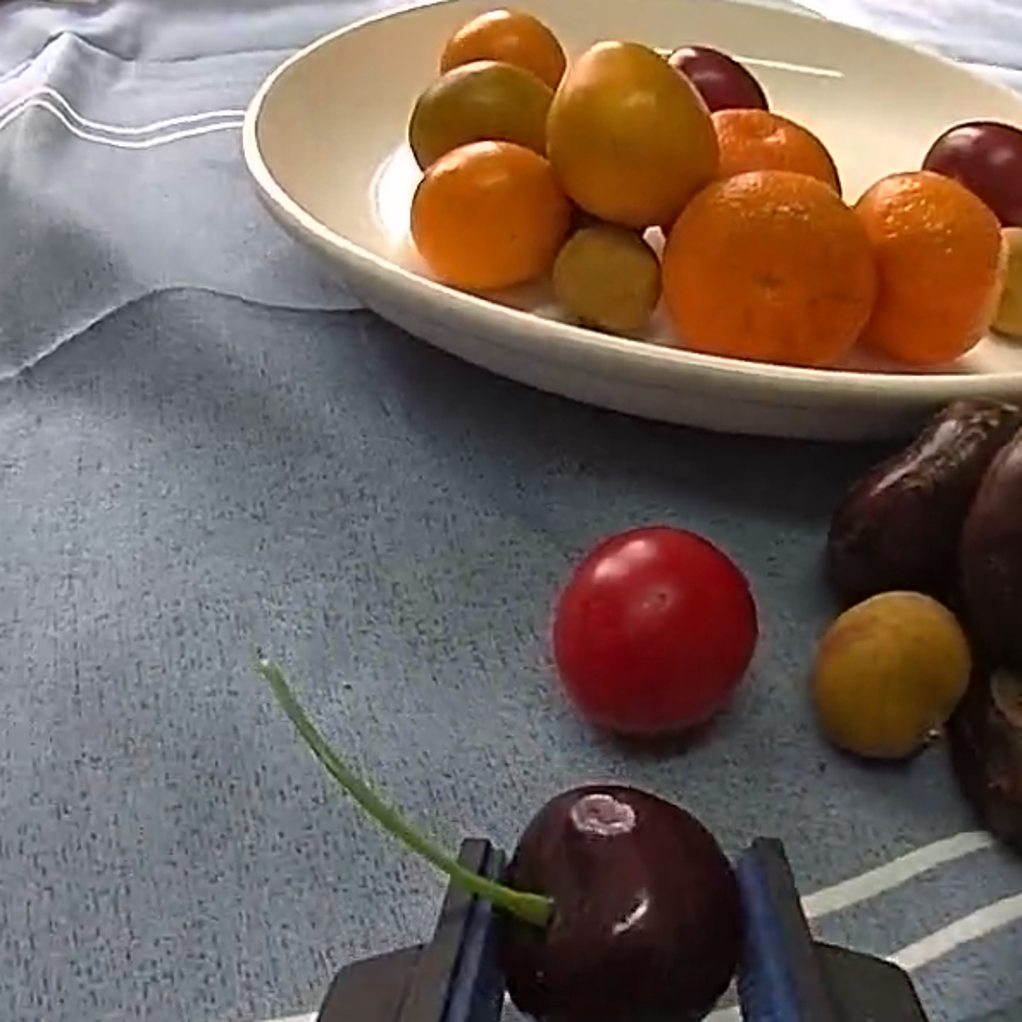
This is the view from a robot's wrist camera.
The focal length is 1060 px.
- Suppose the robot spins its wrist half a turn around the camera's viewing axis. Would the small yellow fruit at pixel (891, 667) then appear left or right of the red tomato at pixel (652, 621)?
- Left
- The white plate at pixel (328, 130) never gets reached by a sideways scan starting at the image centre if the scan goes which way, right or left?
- Right
